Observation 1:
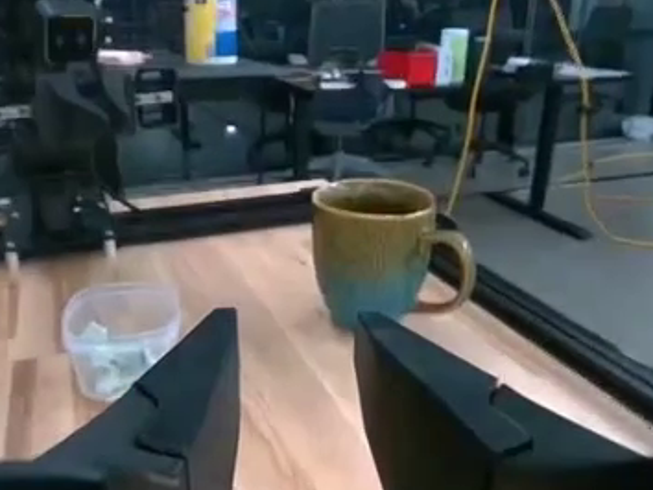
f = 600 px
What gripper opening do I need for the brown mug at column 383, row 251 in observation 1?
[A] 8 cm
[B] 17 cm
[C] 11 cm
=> [C] 11 cm
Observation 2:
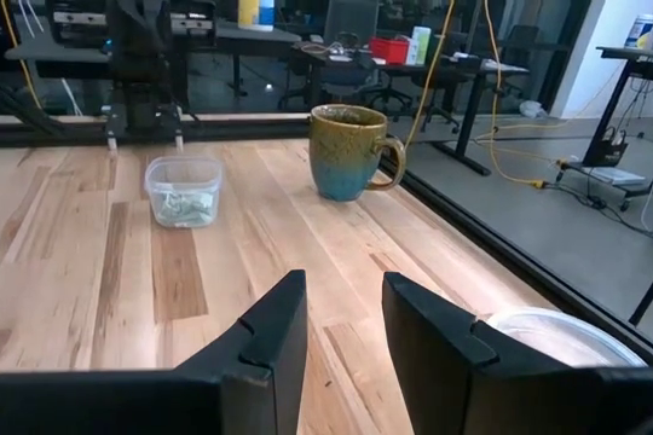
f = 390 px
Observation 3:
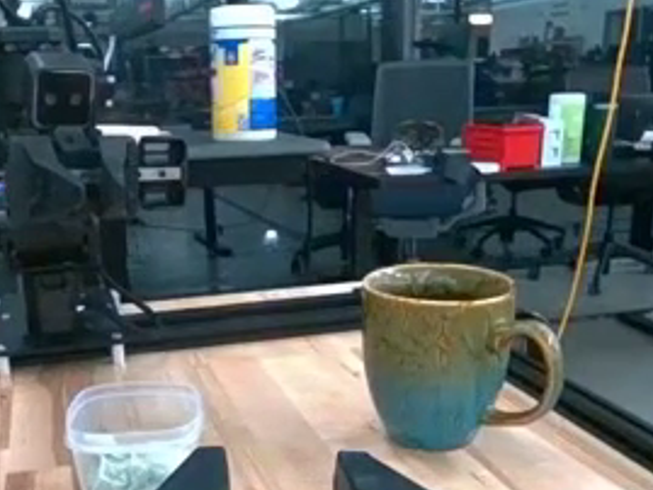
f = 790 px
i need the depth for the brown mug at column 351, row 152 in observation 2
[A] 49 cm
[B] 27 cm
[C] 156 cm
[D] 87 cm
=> [A] 49 cm
